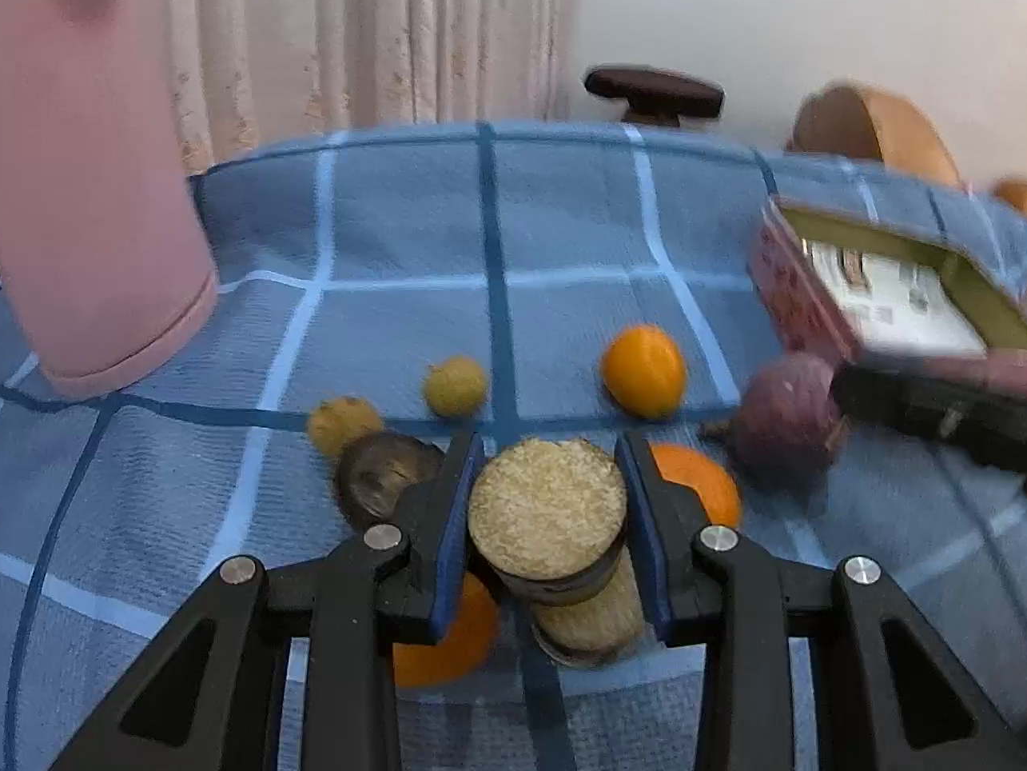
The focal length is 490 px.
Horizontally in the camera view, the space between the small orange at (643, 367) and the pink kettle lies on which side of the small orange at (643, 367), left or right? left
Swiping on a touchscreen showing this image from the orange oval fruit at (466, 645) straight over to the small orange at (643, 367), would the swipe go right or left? right
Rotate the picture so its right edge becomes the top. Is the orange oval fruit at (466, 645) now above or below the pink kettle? above
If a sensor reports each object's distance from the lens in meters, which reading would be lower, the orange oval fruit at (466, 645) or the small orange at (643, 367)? the orange oval fruit
